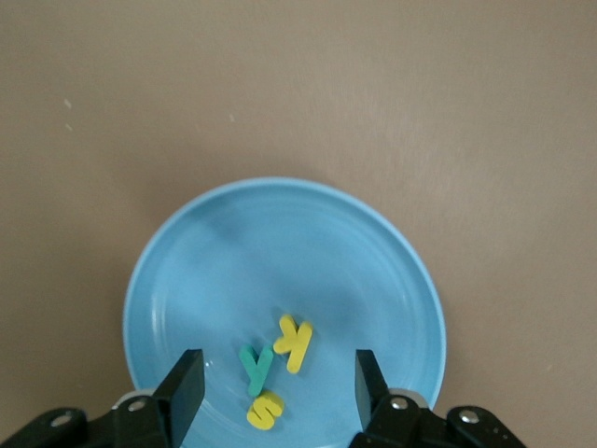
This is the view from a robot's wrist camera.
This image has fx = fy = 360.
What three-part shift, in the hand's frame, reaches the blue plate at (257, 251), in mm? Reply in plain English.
Go 18 mm left, 41 mm up and 73 mm forward.
